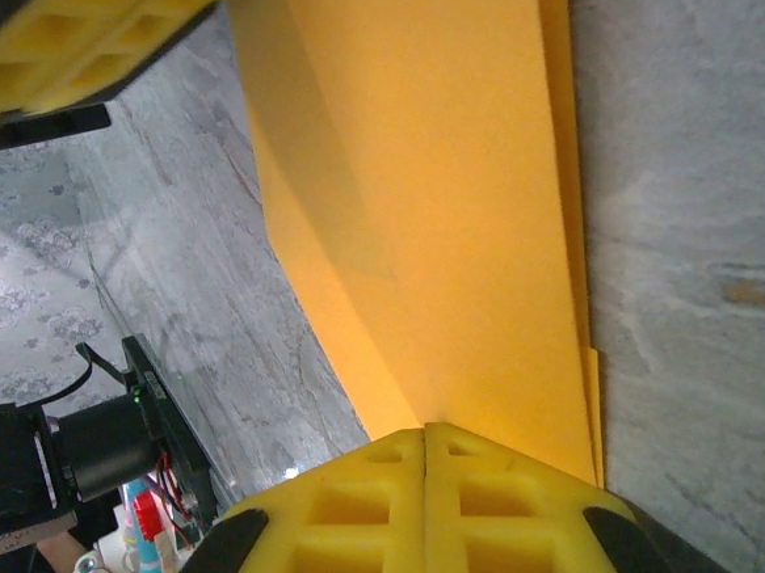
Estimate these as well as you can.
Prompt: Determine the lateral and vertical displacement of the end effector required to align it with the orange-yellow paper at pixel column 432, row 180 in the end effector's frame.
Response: Go 0.1 centimetres to the right and 4.9 centimetres up.

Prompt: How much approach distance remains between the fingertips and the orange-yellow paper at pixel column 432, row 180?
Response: Estimated 0.6 centimetres.

